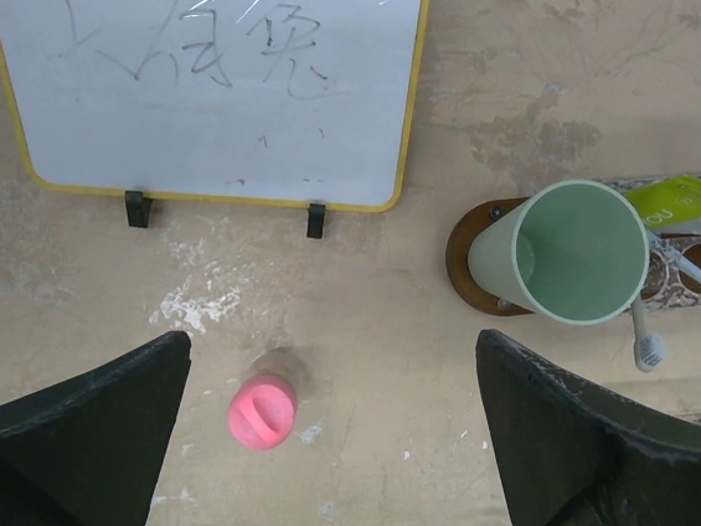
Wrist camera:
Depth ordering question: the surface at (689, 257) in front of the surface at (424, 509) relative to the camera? Yes.
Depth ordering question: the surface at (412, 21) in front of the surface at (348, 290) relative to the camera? Yes.
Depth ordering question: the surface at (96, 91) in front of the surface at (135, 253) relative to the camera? Yes.
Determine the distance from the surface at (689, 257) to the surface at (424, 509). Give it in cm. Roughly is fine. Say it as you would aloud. Thirty centimetres.
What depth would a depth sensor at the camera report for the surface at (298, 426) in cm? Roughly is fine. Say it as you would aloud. Forty-two centimetres.
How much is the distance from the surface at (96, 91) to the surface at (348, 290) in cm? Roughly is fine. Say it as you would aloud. Twenty-five centimetres.
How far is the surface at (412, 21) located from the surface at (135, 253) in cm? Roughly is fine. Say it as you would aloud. Twenty-nine centimetres.
